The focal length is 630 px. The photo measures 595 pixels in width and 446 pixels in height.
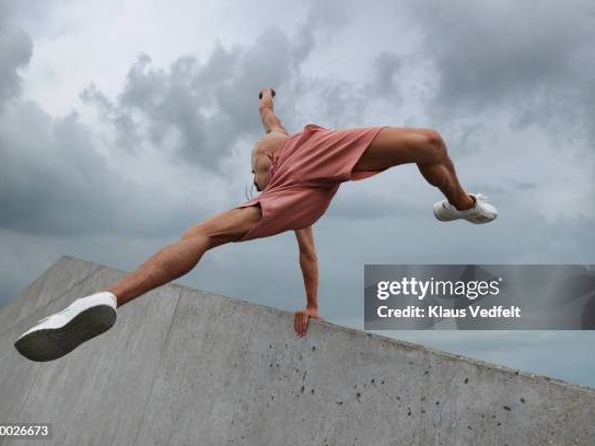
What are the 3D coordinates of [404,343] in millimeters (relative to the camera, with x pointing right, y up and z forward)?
(492, -557, 2915)

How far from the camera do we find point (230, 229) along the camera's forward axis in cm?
259

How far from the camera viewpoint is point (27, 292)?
7455 millimetres

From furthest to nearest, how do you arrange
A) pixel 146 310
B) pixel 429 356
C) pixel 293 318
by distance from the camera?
pixel 146 310
pixel 293 318
pixel 429 356

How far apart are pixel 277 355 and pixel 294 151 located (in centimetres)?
117

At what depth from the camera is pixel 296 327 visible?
3375 mm

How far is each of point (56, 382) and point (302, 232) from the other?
274 cm

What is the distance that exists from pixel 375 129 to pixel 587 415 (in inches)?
54.8

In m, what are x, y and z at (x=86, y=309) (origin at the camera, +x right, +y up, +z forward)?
(-0.74, -0.31, 2.23)

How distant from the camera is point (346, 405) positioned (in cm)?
301

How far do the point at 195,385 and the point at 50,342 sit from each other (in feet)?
5.43

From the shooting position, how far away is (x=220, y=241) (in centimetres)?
260

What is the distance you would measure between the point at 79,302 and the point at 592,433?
1.91 meters

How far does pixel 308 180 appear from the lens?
277 cm

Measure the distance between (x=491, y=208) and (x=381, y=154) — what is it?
0.98m

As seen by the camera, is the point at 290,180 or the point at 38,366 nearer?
the point at 290,180

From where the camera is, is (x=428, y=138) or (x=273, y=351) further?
(x=273, y=351)

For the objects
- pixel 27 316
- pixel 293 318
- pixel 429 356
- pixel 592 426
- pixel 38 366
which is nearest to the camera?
pixel 592 426

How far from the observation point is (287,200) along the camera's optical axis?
2.71 m

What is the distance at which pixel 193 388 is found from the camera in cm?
380

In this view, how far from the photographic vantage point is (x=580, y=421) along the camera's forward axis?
91.5 inches

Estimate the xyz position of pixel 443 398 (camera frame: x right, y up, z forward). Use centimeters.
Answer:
(62, -74, 268)

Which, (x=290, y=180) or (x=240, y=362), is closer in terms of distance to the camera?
(x=290, y=180)
